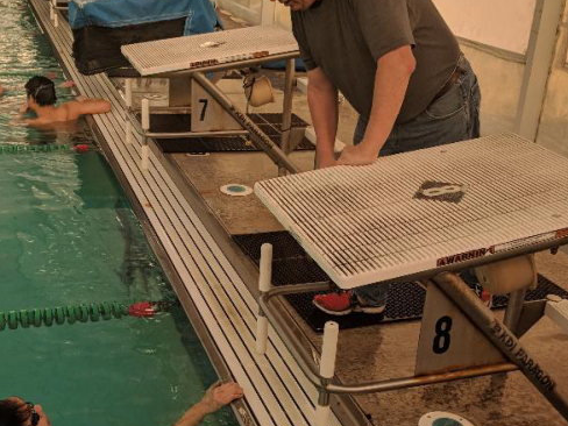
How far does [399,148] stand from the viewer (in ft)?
10.2

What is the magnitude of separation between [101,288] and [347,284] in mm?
2844

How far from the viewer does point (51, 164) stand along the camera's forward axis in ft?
19.9

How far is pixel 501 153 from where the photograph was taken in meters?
2.51

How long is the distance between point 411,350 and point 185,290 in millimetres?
1307

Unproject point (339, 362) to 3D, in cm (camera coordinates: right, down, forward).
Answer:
(23, 62, 305)

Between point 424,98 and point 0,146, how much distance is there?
4.51 m

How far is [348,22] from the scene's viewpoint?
2643 millimetres

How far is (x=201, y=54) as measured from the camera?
4.68m

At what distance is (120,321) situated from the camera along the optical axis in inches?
154

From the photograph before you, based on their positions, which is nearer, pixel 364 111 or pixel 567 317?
pixel 567 317

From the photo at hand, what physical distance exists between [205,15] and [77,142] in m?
1.73

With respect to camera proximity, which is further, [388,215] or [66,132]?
[66,132]

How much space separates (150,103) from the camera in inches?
278

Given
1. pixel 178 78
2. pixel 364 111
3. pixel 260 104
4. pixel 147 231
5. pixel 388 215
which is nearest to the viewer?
pixel 388 215

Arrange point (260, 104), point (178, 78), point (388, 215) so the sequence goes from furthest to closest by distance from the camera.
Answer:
1. point (178, 78)
2. point (260, 104)
3. point (388, 215)

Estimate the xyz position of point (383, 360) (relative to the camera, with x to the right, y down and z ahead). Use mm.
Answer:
(414, 615, 3063)

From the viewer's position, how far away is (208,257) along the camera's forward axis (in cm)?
416

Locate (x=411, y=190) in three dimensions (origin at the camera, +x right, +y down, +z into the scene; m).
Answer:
(0.38, -0.07, 2.20)

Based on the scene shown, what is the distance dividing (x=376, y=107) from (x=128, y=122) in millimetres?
3800

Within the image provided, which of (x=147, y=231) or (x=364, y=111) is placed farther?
(x=147, y=231)

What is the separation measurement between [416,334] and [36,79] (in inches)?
188

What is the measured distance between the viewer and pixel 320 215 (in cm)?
206
